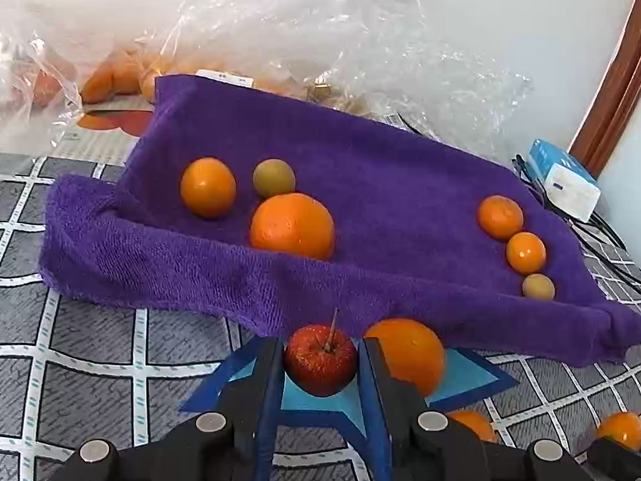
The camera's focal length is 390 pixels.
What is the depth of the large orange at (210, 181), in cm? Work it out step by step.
Real size: about 3.2 cm
Opposite edges: (195, 213), (221, 161)
Size in pixels = sqrt((221 - 195)^2 + (213 - 161)^2) = 58 px
Distance from the camera = focal length * real size / size in pixels = 390 * 3.2 / 58 = 21.5 cm
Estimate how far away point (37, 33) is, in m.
0.217
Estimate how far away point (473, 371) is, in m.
0.193
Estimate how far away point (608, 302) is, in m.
0.223
